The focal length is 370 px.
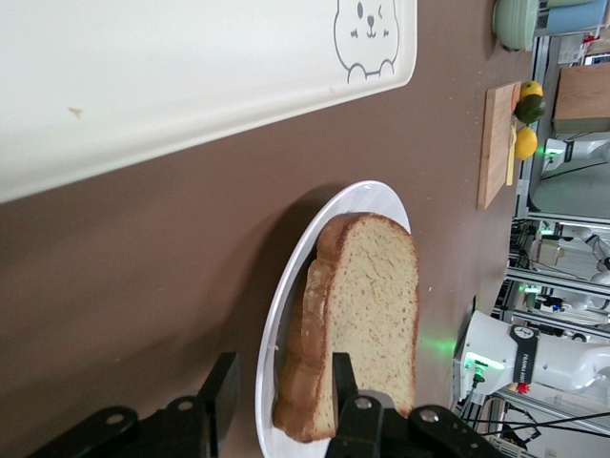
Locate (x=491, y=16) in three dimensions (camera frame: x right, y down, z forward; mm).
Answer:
(315, -372, 629)

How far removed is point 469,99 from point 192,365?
57.8 centimetres

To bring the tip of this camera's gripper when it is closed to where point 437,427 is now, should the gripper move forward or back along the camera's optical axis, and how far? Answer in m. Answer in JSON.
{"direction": "back", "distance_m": 0.063}

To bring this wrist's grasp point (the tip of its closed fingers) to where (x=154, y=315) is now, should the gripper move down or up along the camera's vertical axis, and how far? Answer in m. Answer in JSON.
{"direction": "up", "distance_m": 0.024}

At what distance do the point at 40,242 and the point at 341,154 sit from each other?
0.209 meters

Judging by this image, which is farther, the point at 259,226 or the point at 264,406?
the point at 259,226

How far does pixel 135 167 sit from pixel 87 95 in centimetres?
3.1

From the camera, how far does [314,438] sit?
203 millimetres

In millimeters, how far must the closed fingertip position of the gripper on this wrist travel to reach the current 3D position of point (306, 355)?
53

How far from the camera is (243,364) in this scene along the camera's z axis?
0.225m

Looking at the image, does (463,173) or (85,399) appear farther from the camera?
(463,173)

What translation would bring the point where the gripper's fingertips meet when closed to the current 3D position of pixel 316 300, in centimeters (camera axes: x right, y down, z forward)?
(1.5, -2.4, 5.0)

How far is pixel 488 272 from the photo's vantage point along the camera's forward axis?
3.327ft

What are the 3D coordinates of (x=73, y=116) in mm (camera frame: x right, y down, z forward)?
(-83, -41, 130)

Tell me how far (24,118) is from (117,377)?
4.23 inches

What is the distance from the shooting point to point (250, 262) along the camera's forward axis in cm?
21.7

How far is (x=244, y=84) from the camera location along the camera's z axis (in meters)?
0.194

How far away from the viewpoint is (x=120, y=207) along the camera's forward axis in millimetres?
150

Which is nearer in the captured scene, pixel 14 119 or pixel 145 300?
pixel 14 119

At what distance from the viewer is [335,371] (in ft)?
0.458

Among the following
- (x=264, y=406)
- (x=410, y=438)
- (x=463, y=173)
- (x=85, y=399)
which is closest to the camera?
(x=410, y=438)

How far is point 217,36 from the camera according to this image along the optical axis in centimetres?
17.6

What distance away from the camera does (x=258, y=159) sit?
212mm

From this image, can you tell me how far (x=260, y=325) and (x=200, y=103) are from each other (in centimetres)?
13.6

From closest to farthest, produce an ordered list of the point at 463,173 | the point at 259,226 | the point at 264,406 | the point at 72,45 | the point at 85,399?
the point at 72,45, the point at 85,399, the point at 264,406, the point at 259,226, the point at 463,173

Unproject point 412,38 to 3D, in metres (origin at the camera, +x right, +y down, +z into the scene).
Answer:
(0.100, -0.187, 0.353)

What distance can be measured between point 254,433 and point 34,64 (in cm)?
23.1
